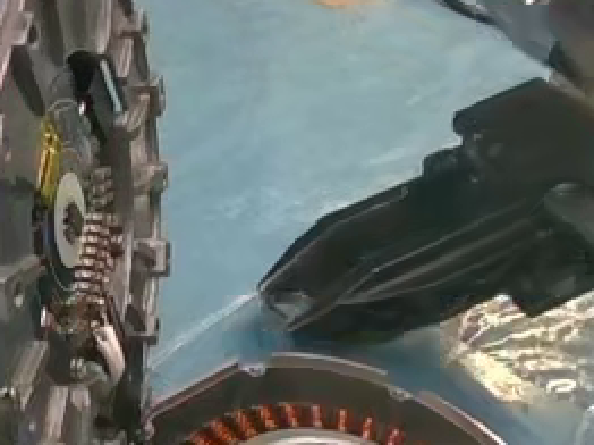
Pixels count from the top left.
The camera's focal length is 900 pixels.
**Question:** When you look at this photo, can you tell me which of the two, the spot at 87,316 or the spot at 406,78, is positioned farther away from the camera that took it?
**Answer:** spot at 406,78

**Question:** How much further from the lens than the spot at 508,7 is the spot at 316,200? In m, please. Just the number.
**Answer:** 0.128

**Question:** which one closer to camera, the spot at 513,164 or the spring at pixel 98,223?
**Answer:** spring at pixel 98,223

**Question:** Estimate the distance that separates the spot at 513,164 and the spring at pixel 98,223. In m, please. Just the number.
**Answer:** 0.138

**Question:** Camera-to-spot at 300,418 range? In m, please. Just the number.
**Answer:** 0.199

